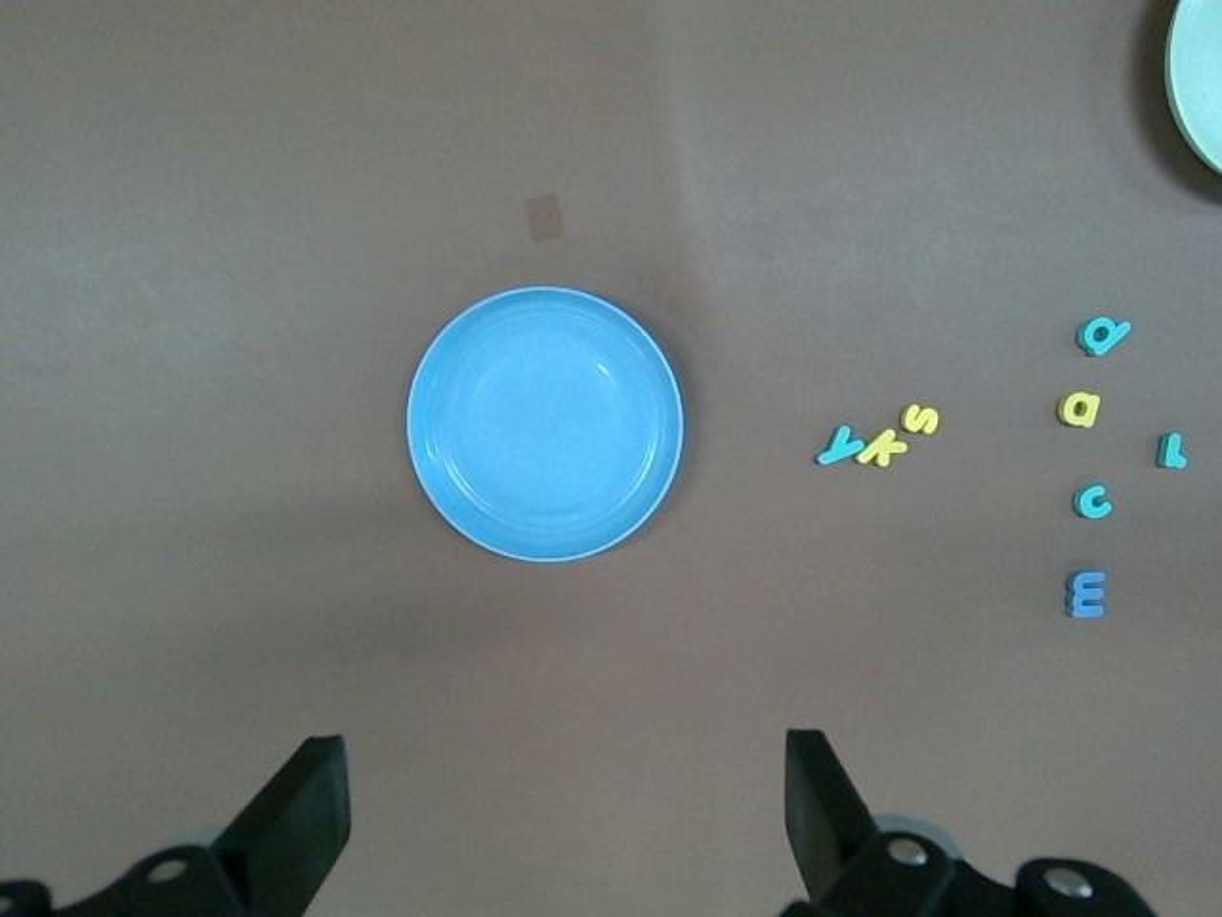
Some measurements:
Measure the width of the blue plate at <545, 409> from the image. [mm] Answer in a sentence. The blue plate at <545, 409> is approximately 196 mm in width.
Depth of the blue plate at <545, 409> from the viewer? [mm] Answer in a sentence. The estimated depth of the blue plate at <545, 409> from the camera is 544 mm.
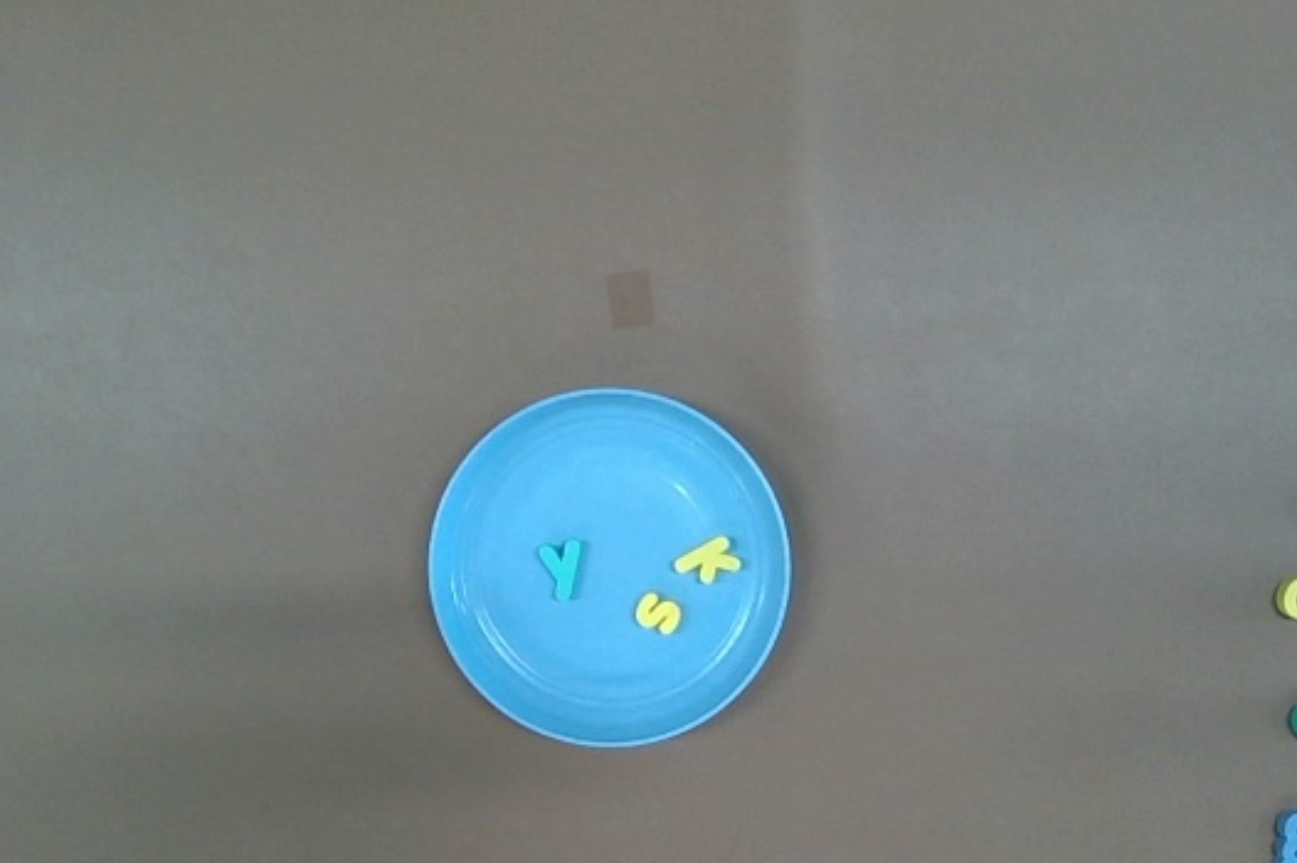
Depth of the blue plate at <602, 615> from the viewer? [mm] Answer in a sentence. The estimated depth of the blue plate at <602, 615> from the camera is 541 mm.
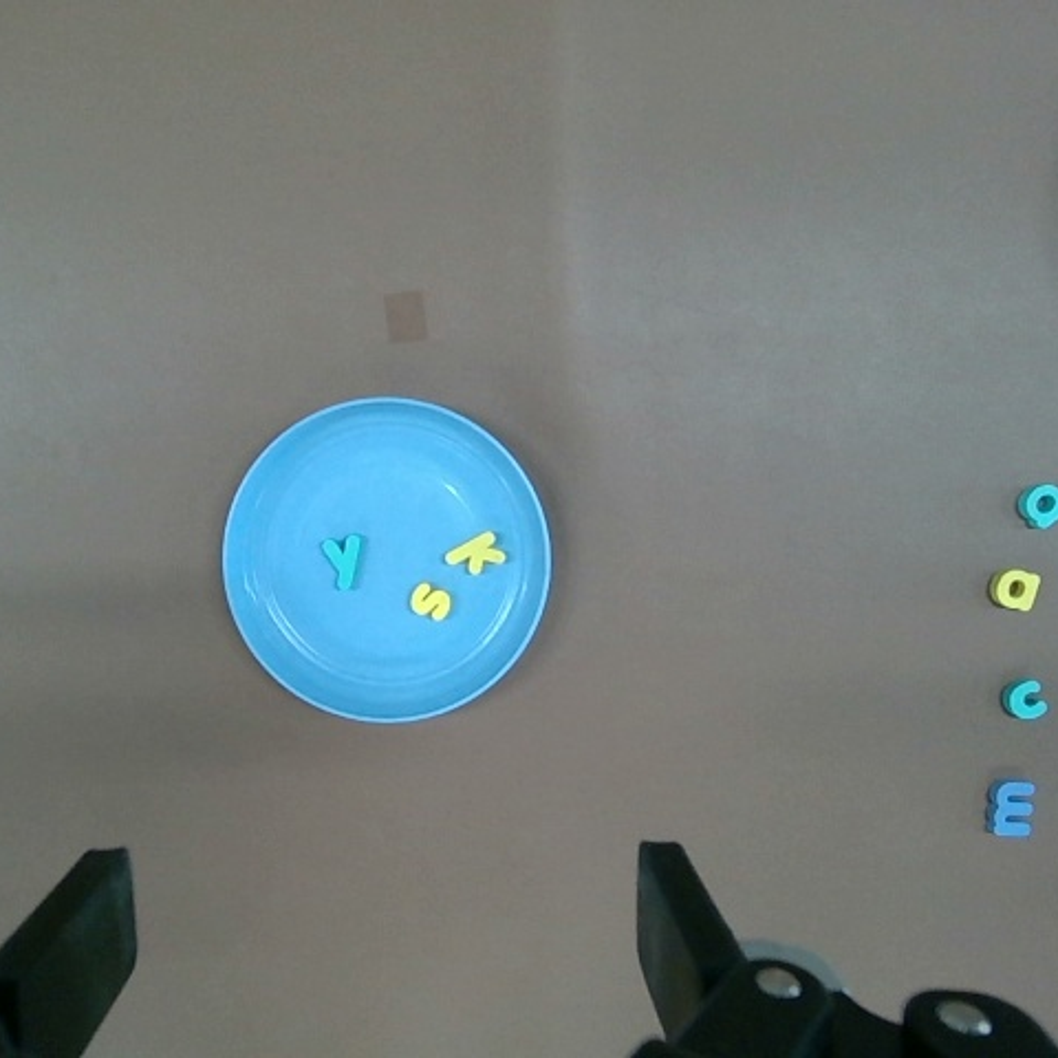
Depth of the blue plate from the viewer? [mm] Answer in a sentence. The estimated depth of the blue plate from the camera is 534 mm.
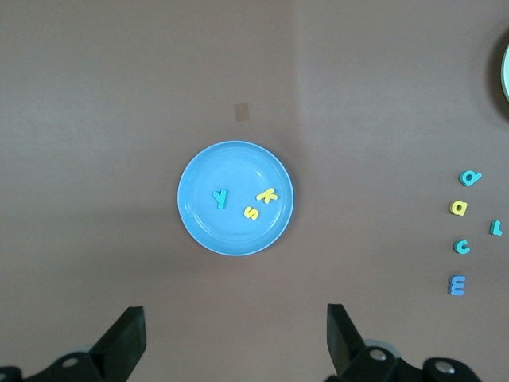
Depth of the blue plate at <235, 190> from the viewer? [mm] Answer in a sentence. The estimated depth of the blue plate at <235, 190> from the camera is 540 mm.
